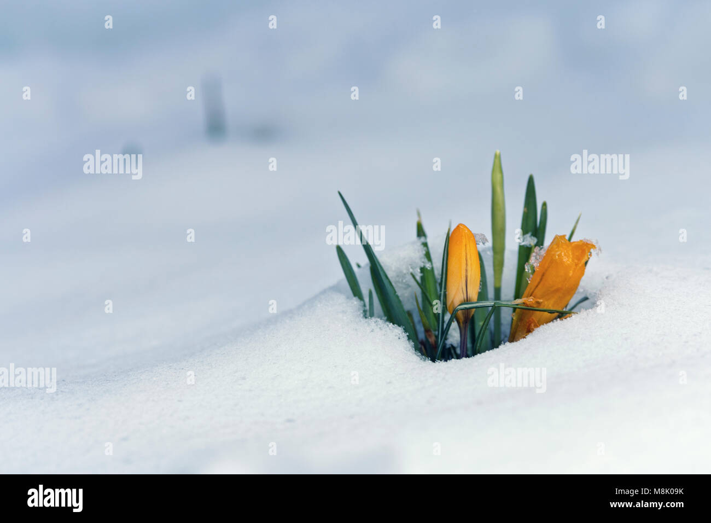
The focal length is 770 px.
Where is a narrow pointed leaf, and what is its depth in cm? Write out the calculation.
Pixel: (497, 234)
Edges: (497, 151), (497, 346)
Span in the image = 346 - 151 = 195 px
Actual span ≈ 8.4 cm
Depth = focal length * actual span / span in the image = 770 * 8.4 / 195 = 33.2 cm
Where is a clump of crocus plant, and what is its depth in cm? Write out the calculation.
Pixel: (473, 272)
Edges: (364, 311), (594, 247)
Span in the image = sqrt((594 - 364)^2 + (311 - 247)^2) = 239 px
Actual span ≈ 9.7 cm
Depth = focal length * actual span / span in the image = 770 * 9.7 / 239 = 31.3 cm
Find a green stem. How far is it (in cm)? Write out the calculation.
Pixel: (492, 305)
Edges: (447, 322), (576, 312)
Span in the image = sqrt((576 - 447)^2 + (322 - 312)^2) = 129 px
Actual span ≈ 4.9 cm
Depth = focal length * actual span / span in the image = 770 * 4.9 / 129 = 29.2 cm
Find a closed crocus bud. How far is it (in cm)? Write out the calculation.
Pixel: (462, 277)
Edges: (461, 355), (462, 225)
Span in the image = sqrt((462 - 461)^2 + (355 - 225)^2) = 130 px
Actual span ≈ 5.0 cm
Depth = focal length * actual span / span in the image = 770 * 5.0 / 130 = 29.6 cm
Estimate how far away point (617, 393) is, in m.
0.249
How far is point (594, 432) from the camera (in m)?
0.235
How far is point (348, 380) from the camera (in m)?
0.289
